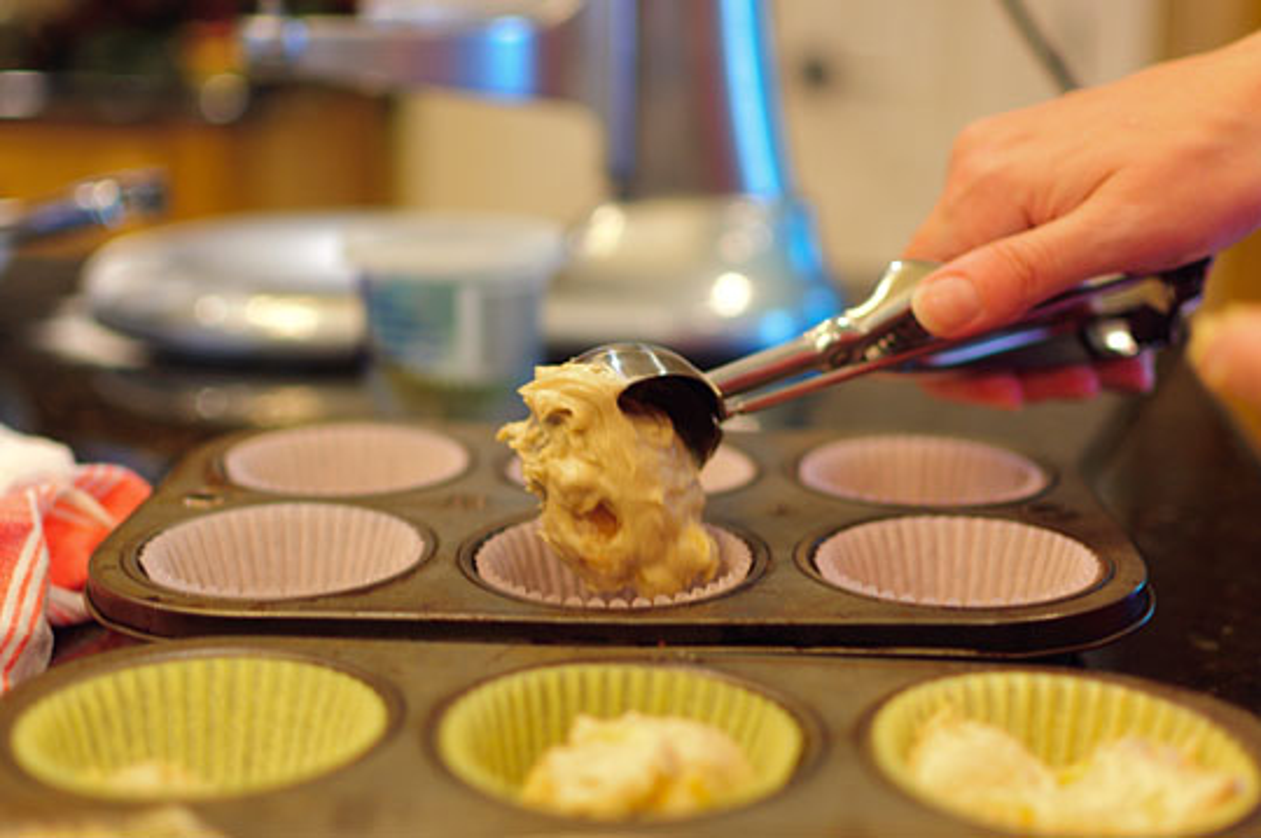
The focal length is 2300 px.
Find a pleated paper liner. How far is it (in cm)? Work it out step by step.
Location: (199, 729)
Edges: (12, 743), (386, 710)
Apparent size = sqrt((386 - 12)^2 + (743 - 710)^2) = 375 px
Real size: about 7.6 cm
Depth = focal length * real size / apparent size = 2300 * 7.6 / 375 = 46.6 cm
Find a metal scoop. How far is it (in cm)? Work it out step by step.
Location: (900, 348)
Edges: (577, 358), (1199, 297)
Apparent size = sqrt((1199 - 577)^2 + (358 - 297)^2) = 625 px
Real size: about 15.2 cm
Depth = focal length * real size / apparent size = 2300 * 15.2 / 625 = 55.9 cm
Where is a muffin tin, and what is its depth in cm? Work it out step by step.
Location: (750, 507)
Edges: (106, 545), (1143, 563)
Apparent size = sqrt((1143 - 106)^2 + (563 - 545)^2) = 1037 px
Real size: about 25.4 cm
Depth = focal length * real size / apparent size = 2300 * 25.4 / 1037 = 56.3 cm
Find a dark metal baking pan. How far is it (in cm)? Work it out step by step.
Location: (704, 622)
Edges: (96, 566), (1143, 575)
Apparent size = sqrt((1143 - 96)^2 + (575 - 566)^2) = 1047 px
Real size: about 23.0 cm
Depth = focal length * real size / apparent size = 2300 * 23.0 / 1047 = 50.5 cm
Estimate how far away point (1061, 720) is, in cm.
46.2
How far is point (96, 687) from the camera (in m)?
0.461
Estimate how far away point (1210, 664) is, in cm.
51.7
